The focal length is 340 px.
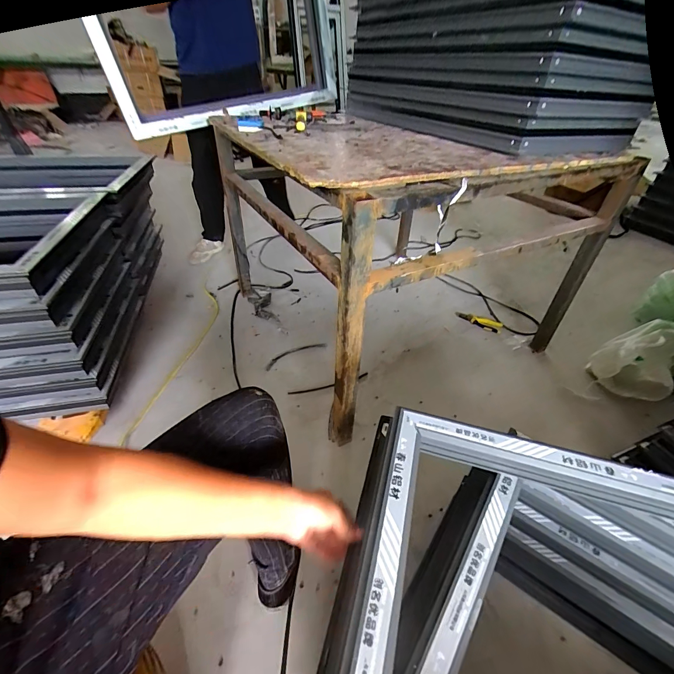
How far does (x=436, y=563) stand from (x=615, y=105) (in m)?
1.18

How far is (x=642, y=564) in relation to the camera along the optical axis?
22.83 inches

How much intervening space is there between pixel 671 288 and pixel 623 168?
32.05 inches

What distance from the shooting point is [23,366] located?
0.82m

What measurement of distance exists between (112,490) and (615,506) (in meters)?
0.71

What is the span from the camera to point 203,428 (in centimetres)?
48.0

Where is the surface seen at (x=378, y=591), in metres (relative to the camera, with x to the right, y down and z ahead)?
(0.045, 0.280, 0.376)

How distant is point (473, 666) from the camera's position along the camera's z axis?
0.67 meters

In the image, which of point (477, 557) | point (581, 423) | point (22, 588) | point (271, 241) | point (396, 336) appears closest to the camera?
point (22, 588)

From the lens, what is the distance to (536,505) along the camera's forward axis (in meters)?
0.66

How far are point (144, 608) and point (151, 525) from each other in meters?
0.09

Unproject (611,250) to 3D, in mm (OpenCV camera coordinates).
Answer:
(1734, -550, 2170)

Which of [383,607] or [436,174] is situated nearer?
[383,607]

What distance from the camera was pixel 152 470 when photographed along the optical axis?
35.3 centimetres

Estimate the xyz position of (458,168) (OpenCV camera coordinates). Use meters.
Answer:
(0.250, -0.346, 0.706)

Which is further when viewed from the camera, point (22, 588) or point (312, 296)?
point (312, 296)

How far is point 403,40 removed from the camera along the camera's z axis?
3.599 ft

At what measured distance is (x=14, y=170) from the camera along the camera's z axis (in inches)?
51.15

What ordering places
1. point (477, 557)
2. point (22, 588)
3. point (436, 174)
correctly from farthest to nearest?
1. point (436, 174)
2. point (477, 557)
3. point (22, 588)

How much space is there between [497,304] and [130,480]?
168.1 centimetres

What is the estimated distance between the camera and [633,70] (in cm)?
82.9

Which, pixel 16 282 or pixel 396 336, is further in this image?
pixel 396 336

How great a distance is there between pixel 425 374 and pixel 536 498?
676 mm
